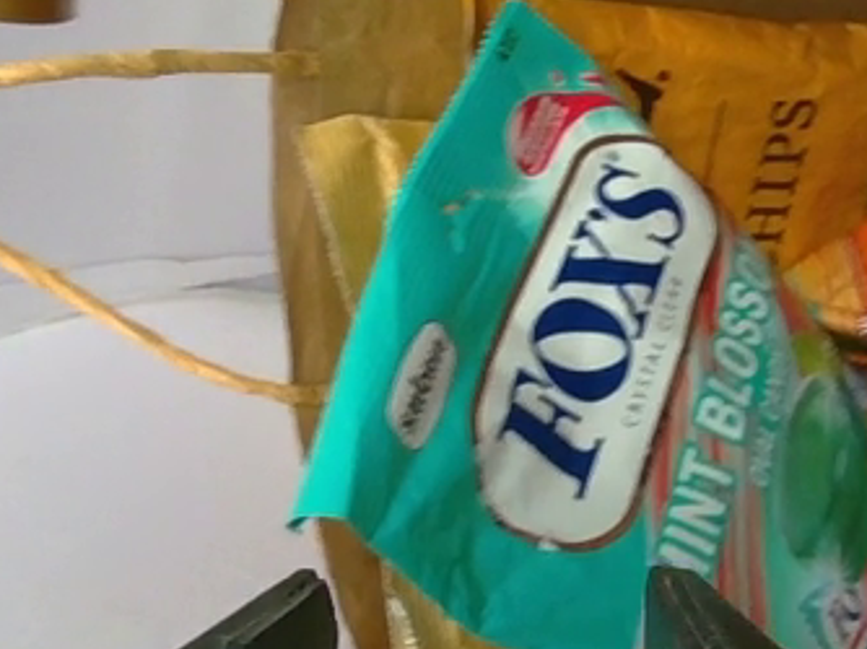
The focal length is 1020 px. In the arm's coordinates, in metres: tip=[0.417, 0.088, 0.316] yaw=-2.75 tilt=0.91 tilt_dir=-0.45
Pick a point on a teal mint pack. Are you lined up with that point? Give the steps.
Teal mint pack: at (582, 395)
Where the gripper would land if lowered vertically: (637, 531)
Offset right in the picture: about -0.013 m
Offset up in the picture: about 0.021 m
Picture right, in the arm's axes = (cos(yaw), sin(yaw)) = (cos(-2.75), sin(-2.75)) = (-0.924, -0.382)
Picture up, in the arm's axes = (-sin(yaw), cos(yaw)) = (0.382, -0.924)
Move = offset right * picture right + offset up * picture up = -0.013 * (-0.924, -0.382) + 0.021 * (0.382, -0.924) = (0.020, -0.014) m
Goal = tip + move = (0.417, 0.088) + (0.020, -0.014) = (0.437, 0.074) m
Length of the move = sqrt(0.020^2 + (-0.014)^2) = 0.024 m
Lined up (within 0.02 m)? 0.024 >= 0.02, so no
